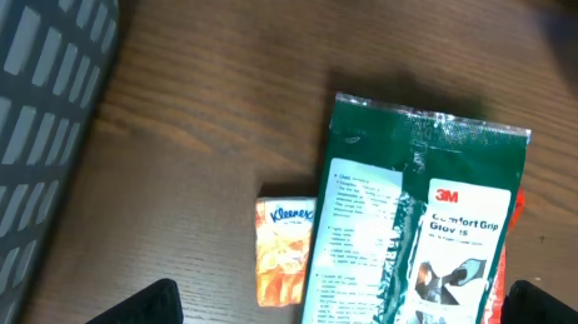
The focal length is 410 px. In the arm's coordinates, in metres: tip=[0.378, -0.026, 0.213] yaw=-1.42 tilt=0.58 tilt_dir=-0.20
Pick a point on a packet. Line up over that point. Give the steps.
Packet: at (425, 167)
Going straight down, the gripper lands at: (275, 231)
Gap right in the picture ≈ 0.101 m
Gap up in the picture ≈ 0.045 m
Picture right, in the arm's axes = (cos(yaw), sin(yaw)) = (cos(-1.42), sin(-1.42)) = (0.150, -0.989)
Picture up, in the arm's axes = (-sin(yaw), cos(yaw)) = (0.989, 0.150)
Move = gap right · picture right + gap up · picture up = 0.101 · (0.150, -0.989) + 0.045 · (0.989, 0.150) = (0.060, -0.093) m
New position = tip + move = (0.378, -0.026) + (0.060, -0.093) = (0.438, -0.119) m
Length of the move = √(0.060² + (-0.093)²) = 0.111 m
Already lined up (within 0.02 m)? 0.111 ≥ 0.02, so no
